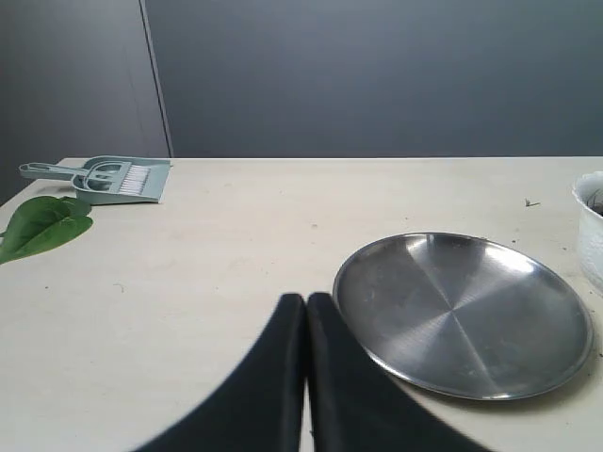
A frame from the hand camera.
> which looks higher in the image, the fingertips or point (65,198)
point (65,198)
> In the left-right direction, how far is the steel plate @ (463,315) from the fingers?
0.137 metres right
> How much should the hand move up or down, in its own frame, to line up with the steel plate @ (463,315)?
0.155 metres down
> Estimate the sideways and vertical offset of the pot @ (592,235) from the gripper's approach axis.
0.242 metres right, then 0.089 metres down
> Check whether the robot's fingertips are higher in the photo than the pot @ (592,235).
no
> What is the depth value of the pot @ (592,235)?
around 0.391 metres
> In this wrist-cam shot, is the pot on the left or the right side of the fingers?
right
